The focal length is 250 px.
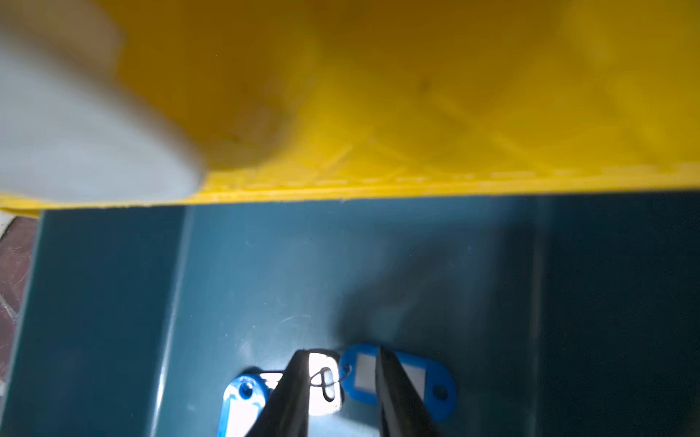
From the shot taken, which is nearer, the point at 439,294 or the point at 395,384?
the point at 395,384

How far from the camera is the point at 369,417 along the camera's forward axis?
107 millimetres

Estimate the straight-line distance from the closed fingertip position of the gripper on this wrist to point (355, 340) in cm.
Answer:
1.6

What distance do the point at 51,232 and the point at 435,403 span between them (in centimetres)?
15.9

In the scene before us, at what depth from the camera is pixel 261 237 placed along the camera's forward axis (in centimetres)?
12.6

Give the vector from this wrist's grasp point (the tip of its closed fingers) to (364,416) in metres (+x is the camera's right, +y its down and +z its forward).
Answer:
(0.009, 0.029, 0.012)

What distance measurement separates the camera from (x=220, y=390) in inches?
4.86

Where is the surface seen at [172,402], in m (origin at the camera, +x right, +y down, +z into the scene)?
(-0.087, 0.089, 0.127)

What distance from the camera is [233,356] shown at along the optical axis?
12.3cm

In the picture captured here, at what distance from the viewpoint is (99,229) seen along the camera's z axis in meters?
0.104

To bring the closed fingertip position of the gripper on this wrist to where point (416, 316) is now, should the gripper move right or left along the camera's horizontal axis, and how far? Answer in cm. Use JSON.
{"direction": "right", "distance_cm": 3.2}

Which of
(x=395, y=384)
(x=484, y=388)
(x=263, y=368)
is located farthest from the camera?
(x=263, y=368)

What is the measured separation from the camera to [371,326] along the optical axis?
109 mm

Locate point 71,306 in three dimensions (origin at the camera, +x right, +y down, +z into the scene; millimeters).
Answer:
(-107, 32, 97)

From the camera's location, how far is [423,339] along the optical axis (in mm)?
104

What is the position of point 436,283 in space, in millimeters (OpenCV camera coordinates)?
(41, 26, 106)

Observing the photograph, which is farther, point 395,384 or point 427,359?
point 427,359

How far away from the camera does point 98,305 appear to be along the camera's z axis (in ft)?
0.345

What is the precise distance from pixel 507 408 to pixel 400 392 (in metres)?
0.059

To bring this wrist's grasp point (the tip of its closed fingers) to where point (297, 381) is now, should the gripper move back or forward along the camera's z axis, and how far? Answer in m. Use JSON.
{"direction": "back", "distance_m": 0.018}

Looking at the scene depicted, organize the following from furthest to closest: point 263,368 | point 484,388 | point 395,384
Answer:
point 263,368 > point 484,388 > point 395,384

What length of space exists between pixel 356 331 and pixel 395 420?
4.6 cm

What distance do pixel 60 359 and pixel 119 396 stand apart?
0.033 meters

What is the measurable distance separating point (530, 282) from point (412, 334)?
0.169ft

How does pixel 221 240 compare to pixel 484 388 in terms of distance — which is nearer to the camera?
pixel 484 388

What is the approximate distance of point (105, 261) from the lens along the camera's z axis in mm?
106
